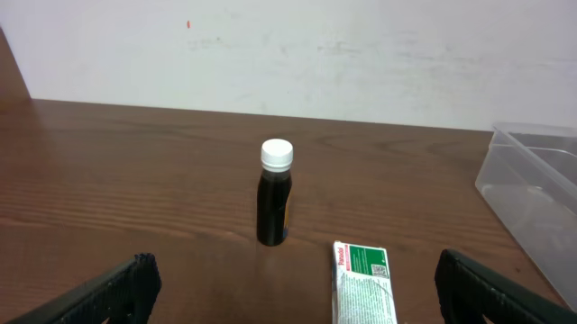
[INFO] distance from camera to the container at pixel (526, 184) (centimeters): 33.9
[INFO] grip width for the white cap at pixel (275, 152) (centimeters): 2.8
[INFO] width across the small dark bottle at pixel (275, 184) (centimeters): 3.1
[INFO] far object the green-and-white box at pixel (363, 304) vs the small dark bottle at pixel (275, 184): small dark bottle
